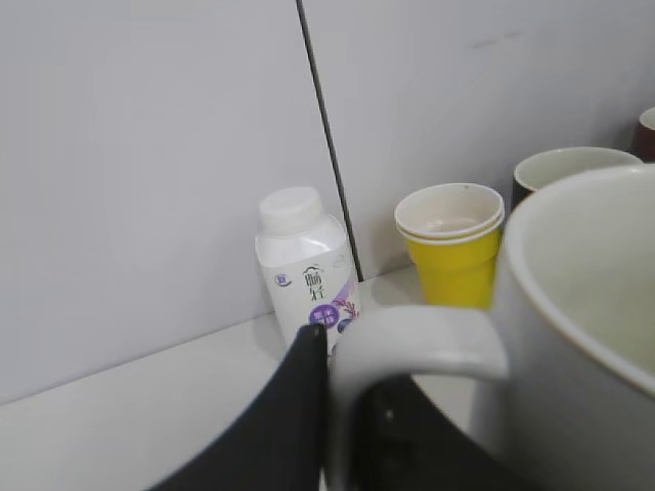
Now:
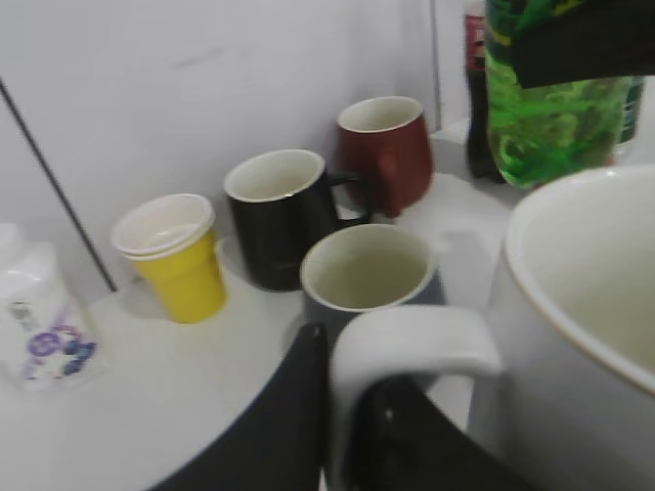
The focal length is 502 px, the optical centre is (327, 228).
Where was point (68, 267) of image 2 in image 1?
hidden
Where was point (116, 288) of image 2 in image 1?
[364, 278]
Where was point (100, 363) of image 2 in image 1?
hidden
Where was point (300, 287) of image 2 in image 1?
hidden
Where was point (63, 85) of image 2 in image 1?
[366, 59]
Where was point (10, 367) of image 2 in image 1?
[287, 335]
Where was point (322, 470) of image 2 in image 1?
on the gripper
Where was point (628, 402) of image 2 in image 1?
on the gripper
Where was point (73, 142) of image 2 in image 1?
[360, 120]
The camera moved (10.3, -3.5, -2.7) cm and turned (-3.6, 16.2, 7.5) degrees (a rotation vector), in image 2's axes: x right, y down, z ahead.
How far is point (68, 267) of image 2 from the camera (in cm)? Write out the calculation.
Match in image 1: hidden, so can't triangulate
Depth ≈ 42.6 cm
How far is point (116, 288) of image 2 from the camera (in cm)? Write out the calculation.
Match in image 1: (364, 278)
Lens distortion: small
Without the rotation = (364, 278) rotated by (3.6, -16.2, -7.5) degrees = (225, 251)
Shift in x = 225 - 116 = 109 px
Pixels from centre = 225 - 327 = -102 px
Depth = (focal length * move right - pixels from centre * move ahead) / shift = (502 * 10.3 - (-102) * (-2.7)) / 109 = (5170.6 - 275.4) / 109 = 4895.2 / 109 = 44.9 cm
